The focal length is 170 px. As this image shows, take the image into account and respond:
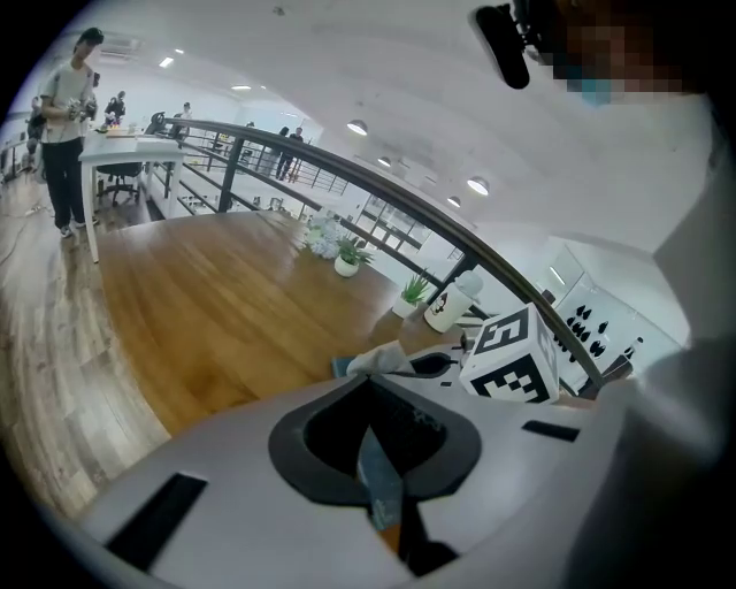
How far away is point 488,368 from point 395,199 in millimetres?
637

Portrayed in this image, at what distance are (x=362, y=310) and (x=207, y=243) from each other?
364 mm

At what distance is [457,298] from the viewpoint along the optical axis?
1.359ft

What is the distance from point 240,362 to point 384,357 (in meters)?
0.178

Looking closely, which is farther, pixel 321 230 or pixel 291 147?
pixel 291 147

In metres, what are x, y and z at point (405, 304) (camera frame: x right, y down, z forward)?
(0.092, 0.030, 0.408)

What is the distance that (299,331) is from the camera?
0.824 ft

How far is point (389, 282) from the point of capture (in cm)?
56.5

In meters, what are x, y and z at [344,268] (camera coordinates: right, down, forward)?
(-0.056, -0.058, 0.428)

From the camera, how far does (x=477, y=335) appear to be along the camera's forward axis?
0.558 feet

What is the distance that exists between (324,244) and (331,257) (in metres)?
0.046

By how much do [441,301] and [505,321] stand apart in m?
0.305

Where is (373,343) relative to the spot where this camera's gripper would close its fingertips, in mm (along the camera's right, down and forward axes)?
(4, 42, 201)

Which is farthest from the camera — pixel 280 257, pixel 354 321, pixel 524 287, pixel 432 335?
pixel 524 287

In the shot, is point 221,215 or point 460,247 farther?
point 460,247

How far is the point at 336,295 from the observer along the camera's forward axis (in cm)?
37.3

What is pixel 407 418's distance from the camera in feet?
0.225

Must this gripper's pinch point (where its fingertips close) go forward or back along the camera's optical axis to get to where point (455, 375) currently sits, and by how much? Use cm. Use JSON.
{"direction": "forward", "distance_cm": 5.7}

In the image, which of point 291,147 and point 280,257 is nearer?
point 280,257

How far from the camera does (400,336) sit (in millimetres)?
367

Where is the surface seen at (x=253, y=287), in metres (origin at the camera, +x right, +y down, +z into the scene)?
(-0.195, -0.008, 0.268)

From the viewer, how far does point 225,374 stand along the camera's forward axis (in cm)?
15.0

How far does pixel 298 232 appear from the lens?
0.533m

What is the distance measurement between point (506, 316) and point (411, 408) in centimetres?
15.2

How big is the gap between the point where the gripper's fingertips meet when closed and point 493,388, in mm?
99

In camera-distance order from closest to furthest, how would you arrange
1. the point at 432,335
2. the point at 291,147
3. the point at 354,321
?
the point at 354,321 → the point at 432,335 → the point at 291,147

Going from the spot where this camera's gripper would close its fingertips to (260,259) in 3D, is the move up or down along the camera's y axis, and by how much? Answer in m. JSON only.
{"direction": "up", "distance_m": 0.122}
